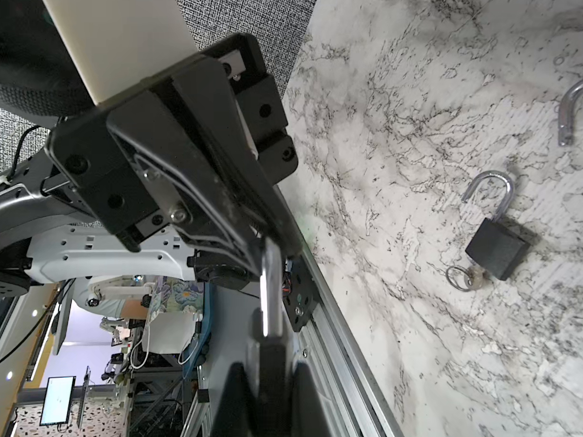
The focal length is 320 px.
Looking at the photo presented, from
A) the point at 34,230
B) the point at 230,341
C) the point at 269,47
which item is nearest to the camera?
the point at 34,230

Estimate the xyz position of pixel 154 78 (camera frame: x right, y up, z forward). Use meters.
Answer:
(-0.055, 0.053, 0.123)

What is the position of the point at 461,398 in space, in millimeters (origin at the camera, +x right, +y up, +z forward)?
(123, -122, 246)

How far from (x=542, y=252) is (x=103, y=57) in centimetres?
26.1

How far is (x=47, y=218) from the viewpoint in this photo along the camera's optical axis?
288 millimetres

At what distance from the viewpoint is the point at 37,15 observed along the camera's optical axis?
151mm

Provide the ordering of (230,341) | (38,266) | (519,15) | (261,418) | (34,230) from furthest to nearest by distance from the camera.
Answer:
(230,341) > (38,266) > (34,230) > (519,15) > (261,418)

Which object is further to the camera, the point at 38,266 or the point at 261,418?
the point at 38,266

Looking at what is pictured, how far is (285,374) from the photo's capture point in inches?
3.11

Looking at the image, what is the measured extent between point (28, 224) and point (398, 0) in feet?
1.464

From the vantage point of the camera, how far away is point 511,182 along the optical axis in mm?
224

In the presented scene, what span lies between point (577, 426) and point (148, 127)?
0.259 m

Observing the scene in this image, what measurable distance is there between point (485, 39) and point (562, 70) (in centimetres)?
6.9

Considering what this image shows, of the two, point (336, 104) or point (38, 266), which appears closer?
point (38, 266)

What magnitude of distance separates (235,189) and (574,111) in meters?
0.228

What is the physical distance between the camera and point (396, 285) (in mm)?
312

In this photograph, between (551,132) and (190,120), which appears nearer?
(190,120)

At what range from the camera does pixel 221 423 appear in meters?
0.071

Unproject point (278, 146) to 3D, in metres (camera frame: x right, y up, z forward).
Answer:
(-0.008, 0.036, 0.164)

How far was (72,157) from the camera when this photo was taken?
4.67 inches

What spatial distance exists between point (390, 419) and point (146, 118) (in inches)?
12.22

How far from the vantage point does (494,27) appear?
10.03 inches

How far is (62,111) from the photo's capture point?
0.178 m
